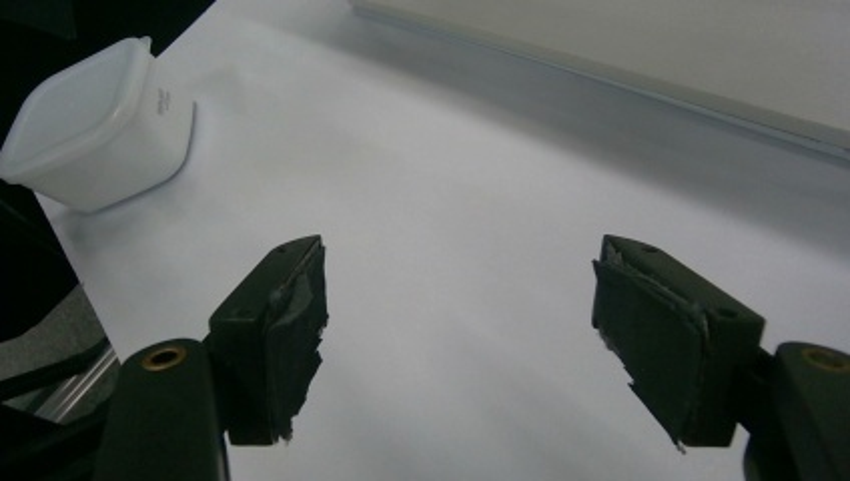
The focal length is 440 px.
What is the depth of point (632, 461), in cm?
16.5
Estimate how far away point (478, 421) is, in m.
0.191
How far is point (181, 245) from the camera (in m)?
0.309
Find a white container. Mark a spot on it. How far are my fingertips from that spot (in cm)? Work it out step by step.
Where the fingertips would meet: at (458, 265), depth ≈ 11.2 cm
White container: at (95, 145), depth ≈ 30.4 cm
Forward = object depth - fingertip depth = 30.4 - 11.2 = 19.2 cm
Right of the fingertips ≈ -24.0 cm
Down from the fingertips ≈ -7.3 cm
Total distance = √(forward² + right² + down²) = √(19.2² + (-24.0)² + (-7.3)²) = 31.6 cm
